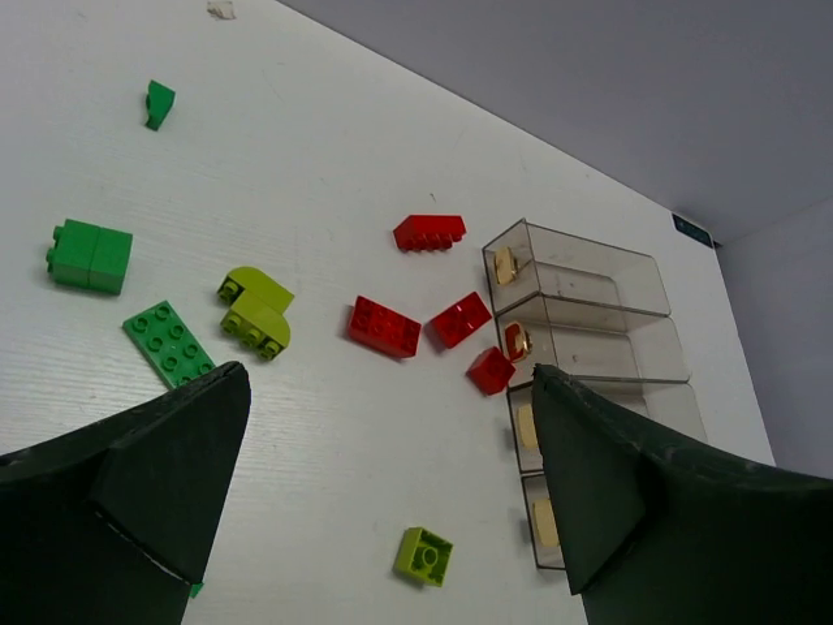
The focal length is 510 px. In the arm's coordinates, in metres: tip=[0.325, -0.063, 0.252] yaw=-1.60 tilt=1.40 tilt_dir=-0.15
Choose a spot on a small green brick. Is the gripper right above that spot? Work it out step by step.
Small green brick: pixel (158, 331)
Where the gripper would land: (199, 485)
Offset right in the image ≈ -0.047 m
Offset up in the image ≈ 0.093 m
Image right, in the arm's axes = (cos(yaw), sin(yaw)) = (cos(-1.60), sin(-1.60)) = (-0.029, -1.000)
Image up, in the arm's axes = (-sin(yaw), cos(yaw)) = (1.000, -0.029)
Move = offset right · image right + offset up · image up = -0.047 · (-0.029, -1.000) + 0.093 · (1.000, -0.029) = (0.094, 0.044) m
New position = tip + move = (0.325, -0.063) + (0.094, 0.044) = (0.419, -0.019) m
Distance to move = √(0.094² + 0.044²) = 0.104 m
Lined up (within 0.02 m)? 0.104 ≥ 0.02, so no
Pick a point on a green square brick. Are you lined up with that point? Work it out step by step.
Green square brick: pixel (108, 267)
Where the gripper would land: (199, 485)
Offset right in the image ≈ -0.084 m
Offset up in the image ≈ 0.118 m
Image right, in the arm's axes = (cos(yaw), sin(yaw)) = (cos(-1.60), sin(-1.60)) = (-0.029, -1.000)
Image up, in the arm's axes = (-sin(yaw), cos(yaw)) = (1.000, -0.029)
Move = offset right · image right + offset up · image up = -0.084 · (-0.029, -1.000) + 0.118 · (1.000, -0.029) = (0.120, 0.081) m
New position = tip + move = (0.325, -0.063) + (0.120, 0.081) = (0.445, 0.018) m
Distance to move = √(0.120² + 0.081²) = 0.145 m
Lined up (within 0.02 m)? 0.145 ≥ 0.02, so no
